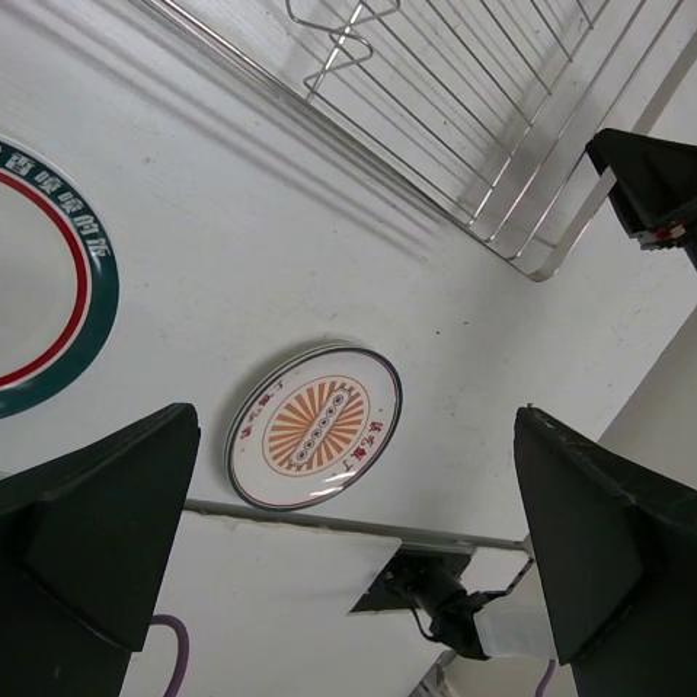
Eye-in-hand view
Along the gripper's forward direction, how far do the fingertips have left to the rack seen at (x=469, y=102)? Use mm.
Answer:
372 mm.
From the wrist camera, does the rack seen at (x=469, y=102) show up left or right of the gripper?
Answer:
Right.
